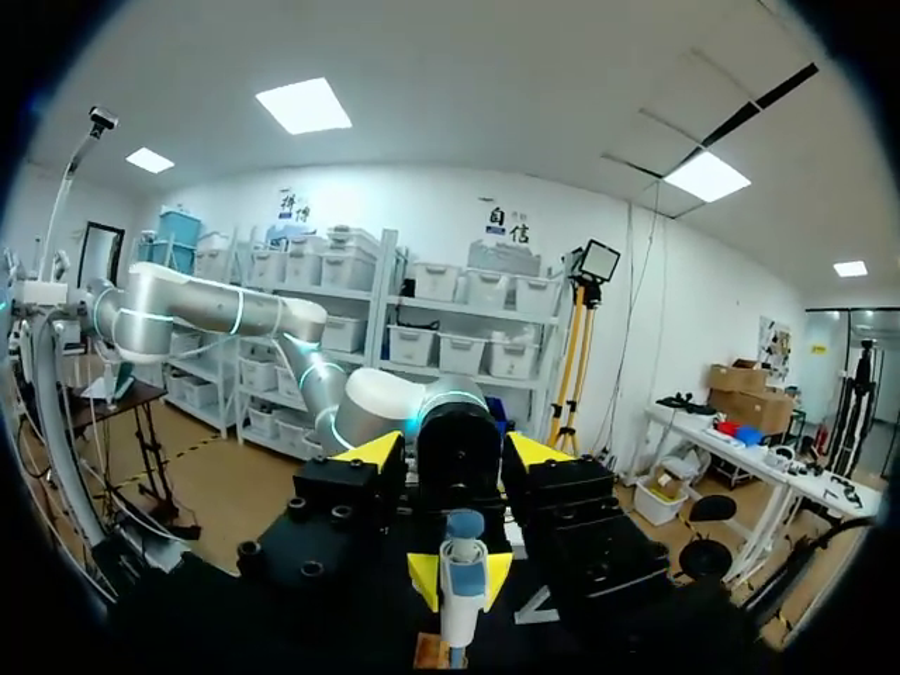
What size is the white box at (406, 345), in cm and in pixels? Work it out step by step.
Actual span ≈ 25.4 cm
Edges: (390, 343), (431, 348)
Span in pixels = √((431 - 390)² + (348 - 343)²) = 41 px
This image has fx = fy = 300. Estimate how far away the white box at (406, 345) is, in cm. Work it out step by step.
Depth = focal length · actual span / span in pixels = 300 · 25.4 / 41 = 185.9 cm
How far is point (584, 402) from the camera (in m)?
2.357
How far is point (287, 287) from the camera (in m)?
1.872
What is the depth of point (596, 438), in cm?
236.0
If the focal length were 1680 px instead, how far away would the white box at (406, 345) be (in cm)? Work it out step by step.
Depth = focal length · actual span / span in pixels = 1680 · 25.4 / 41 = 1040.8 cm
